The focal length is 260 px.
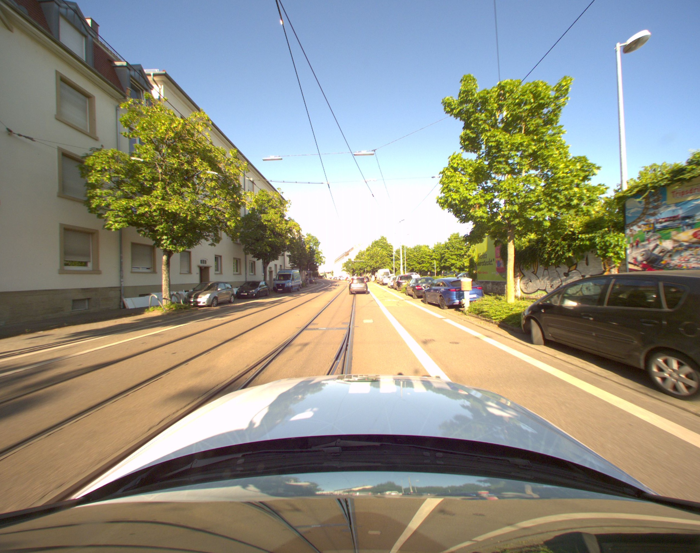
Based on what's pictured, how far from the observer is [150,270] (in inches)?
622

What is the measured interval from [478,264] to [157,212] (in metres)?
17.5

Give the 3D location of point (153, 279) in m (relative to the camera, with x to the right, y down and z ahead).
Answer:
(-12.11, 0.26, 15.72)

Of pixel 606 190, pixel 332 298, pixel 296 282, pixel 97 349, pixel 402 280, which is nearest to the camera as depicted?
pixel 97 349

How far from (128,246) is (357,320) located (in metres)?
13.5

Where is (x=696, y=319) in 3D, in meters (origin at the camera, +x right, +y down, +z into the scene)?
(3.97, 0.51, 3.04)

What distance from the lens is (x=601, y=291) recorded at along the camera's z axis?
423 centimetres

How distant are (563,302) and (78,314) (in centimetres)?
1728

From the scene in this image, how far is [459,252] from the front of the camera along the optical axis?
65.6m

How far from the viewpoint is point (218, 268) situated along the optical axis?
23578 millimetres

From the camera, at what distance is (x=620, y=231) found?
7.59 metres

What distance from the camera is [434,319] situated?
368 inches

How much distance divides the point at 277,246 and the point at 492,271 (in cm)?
2034

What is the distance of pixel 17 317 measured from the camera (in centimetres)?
938

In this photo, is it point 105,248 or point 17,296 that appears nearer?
point 17,296

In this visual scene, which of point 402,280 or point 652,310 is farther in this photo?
point 402,280

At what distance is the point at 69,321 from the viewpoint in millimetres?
10064

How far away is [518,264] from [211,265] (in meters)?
22.0

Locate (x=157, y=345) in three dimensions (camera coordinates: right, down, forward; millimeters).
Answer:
(-4863, 1711, 6434)

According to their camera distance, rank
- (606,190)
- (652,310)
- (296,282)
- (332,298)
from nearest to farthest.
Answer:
1. (652,310)
2. (606,190)
3. (332,298)
4. (296,282)

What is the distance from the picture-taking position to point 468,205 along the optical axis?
8.42 m

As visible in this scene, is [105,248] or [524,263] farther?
[105,248]

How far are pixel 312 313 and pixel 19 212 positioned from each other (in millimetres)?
11249
